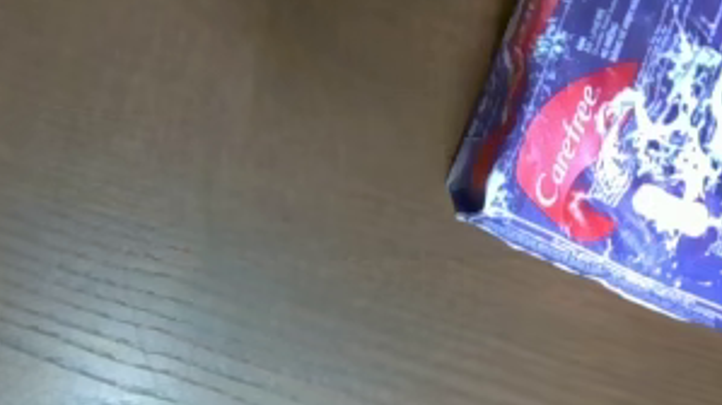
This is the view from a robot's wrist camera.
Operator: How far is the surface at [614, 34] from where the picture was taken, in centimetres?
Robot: 25.8 centimetres.
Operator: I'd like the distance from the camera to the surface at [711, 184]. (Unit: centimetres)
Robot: 26.7 centimetres.
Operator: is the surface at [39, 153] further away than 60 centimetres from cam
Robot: No.
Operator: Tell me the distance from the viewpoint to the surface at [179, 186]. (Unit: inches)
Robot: 11.9 inches.
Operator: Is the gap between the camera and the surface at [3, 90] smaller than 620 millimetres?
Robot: Yes.
